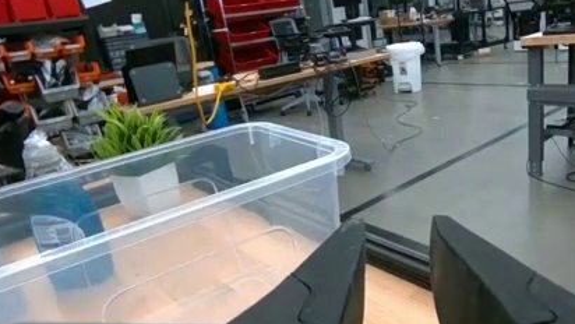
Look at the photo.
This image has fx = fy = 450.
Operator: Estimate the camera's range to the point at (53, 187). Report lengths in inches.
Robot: 15
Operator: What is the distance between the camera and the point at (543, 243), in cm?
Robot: 185
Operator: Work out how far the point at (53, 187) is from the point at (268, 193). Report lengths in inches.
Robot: 8
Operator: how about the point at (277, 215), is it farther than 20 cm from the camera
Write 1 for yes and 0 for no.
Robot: 1
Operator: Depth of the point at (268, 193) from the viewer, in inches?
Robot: 11
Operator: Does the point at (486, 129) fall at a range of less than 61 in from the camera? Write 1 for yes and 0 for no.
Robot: 0
